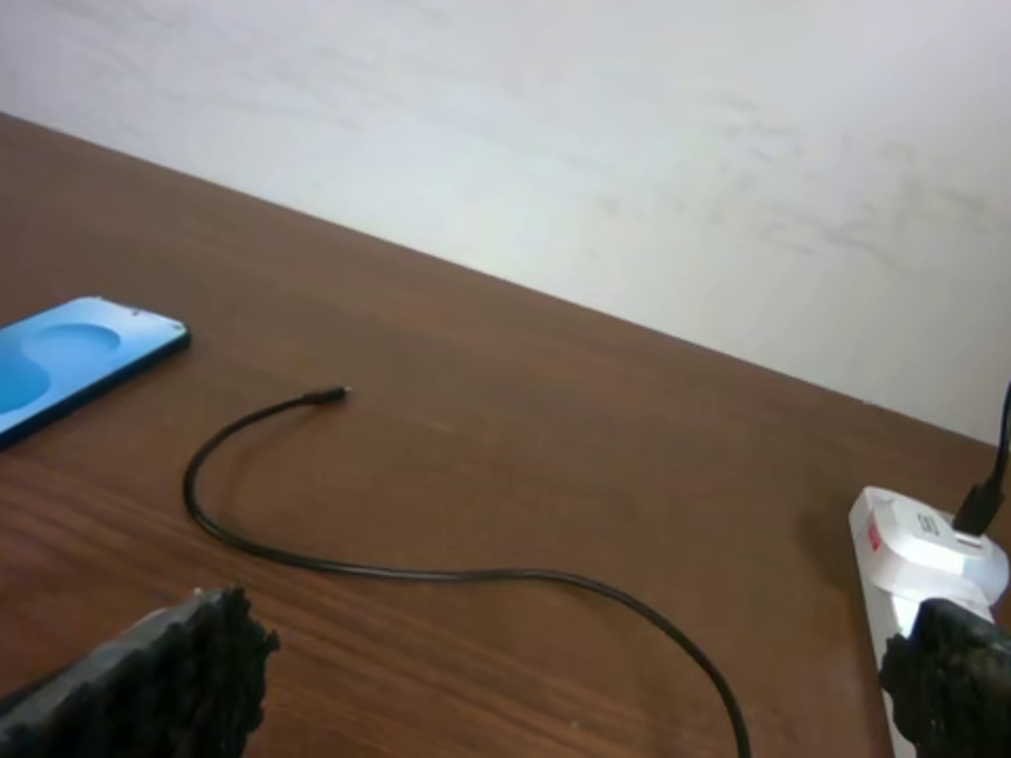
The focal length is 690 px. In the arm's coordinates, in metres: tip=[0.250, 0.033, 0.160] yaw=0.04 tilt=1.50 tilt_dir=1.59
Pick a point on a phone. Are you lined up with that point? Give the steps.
Phone: at (5, 382)
Going straight down, the gripper lands: below the image
Gap right in the image ≈ -0.259 m
Gap up in the image ≈ 0.227 m
Image right, in the arm's axes = (cos(yaw), sin(yaw)) = (cos(0.04), sin(0.04)) = (0.999, 0.040)
Image up, in the arm's axes = (-sin(yaw), cos(yaw)) = (-0.040, 0.999)
Move = gap right · image right + gap up · image up = -0.259 · (0.999, 0.040) + 0.227 · (-0.040, 0.999) = (-0.268, 0.216) m
New position = tip + move = (0.250, 0.033) + (-0.268, 0.216) = (-0.018, 0.249) m
Distance to move = √((-0.268)² + 0.216²) = 0.344 m
Lined up (within 0.02 m)? 0.344 ≥ 0.02, so no
